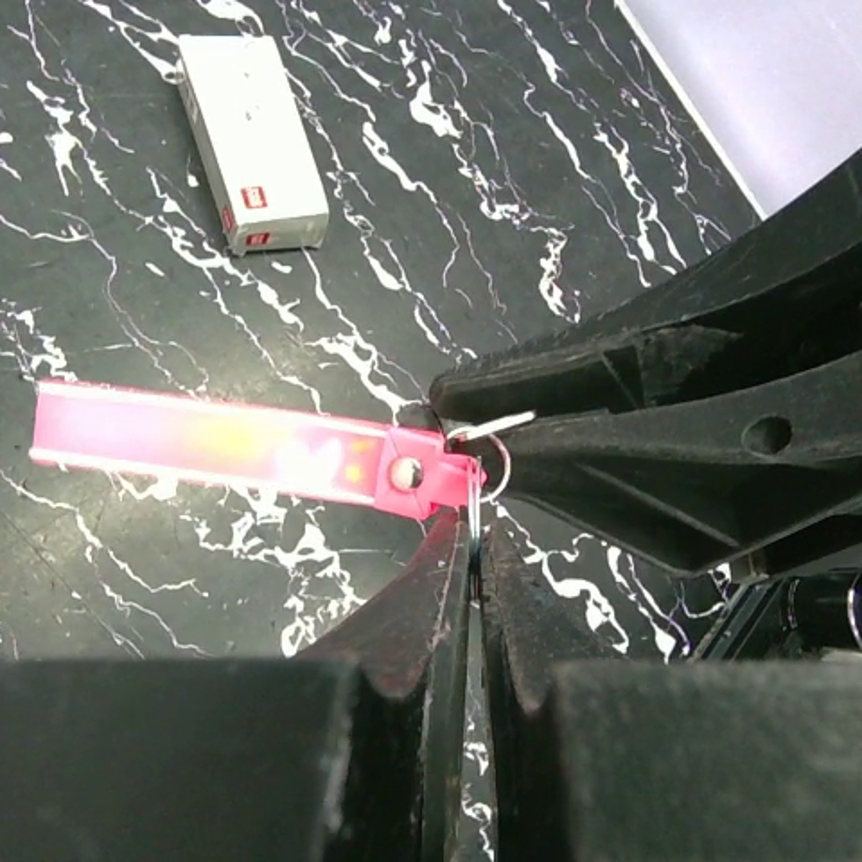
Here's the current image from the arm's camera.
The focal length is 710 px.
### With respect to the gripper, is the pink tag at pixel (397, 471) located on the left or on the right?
left

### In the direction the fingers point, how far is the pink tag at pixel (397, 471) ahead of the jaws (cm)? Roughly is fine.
1 cm

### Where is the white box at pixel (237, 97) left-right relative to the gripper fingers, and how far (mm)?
left by 135 mm

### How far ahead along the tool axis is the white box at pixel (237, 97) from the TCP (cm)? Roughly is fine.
31 cm

